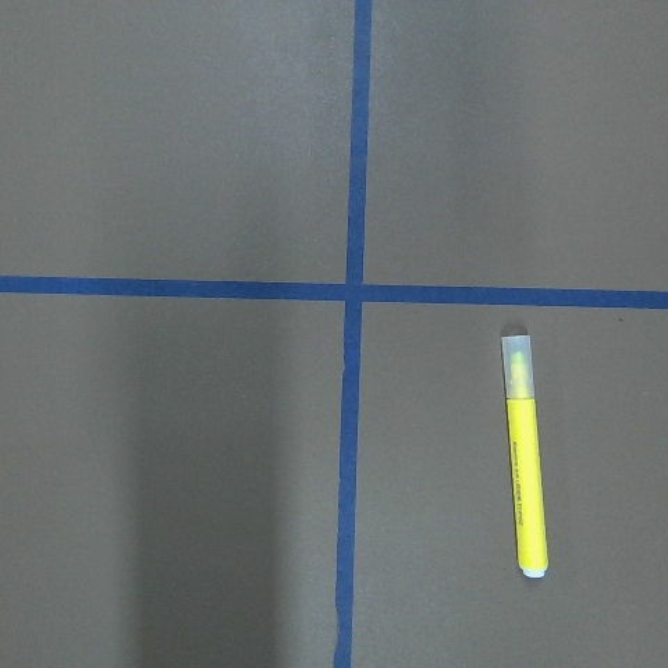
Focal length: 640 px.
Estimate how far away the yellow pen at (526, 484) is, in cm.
35.0
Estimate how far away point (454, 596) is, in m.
0.37
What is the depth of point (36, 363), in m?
0.38
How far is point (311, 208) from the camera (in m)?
0.38
